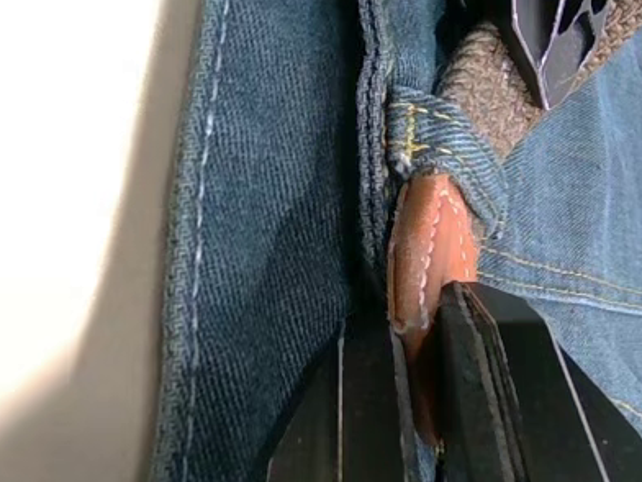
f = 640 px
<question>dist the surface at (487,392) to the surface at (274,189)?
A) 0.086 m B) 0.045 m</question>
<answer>B)</answer>
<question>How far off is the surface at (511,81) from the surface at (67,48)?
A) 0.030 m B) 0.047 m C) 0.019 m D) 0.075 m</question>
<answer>D)</answer>
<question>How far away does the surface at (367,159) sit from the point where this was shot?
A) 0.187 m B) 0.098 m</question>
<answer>B)</answer>
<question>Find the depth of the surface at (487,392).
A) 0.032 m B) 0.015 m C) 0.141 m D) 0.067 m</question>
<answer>D)</answer>
